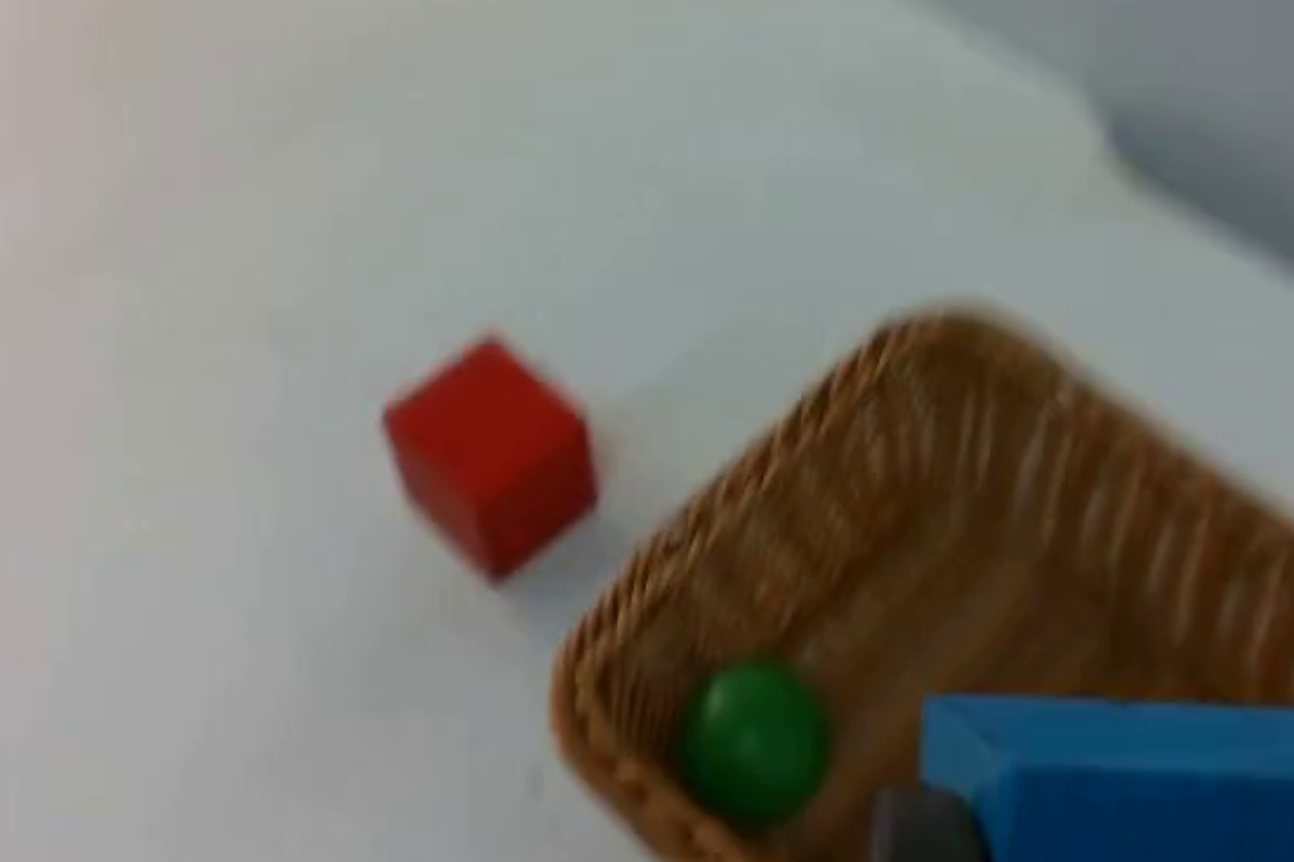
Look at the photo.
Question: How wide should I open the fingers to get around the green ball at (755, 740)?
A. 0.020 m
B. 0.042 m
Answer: B

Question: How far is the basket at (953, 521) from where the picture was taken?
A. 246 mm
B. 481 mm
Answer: B

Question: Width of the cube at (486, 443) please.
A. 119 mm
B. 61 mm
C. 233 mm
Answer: B

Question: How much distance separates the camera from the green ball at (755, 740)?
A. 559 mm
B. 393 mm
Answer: B

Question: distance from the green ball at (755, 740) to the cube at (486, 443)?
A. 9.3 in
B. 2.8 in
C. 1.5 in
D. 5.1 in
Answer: D

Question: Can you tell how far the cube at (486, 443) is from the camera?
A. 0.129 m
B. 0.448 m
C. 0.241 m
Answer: B

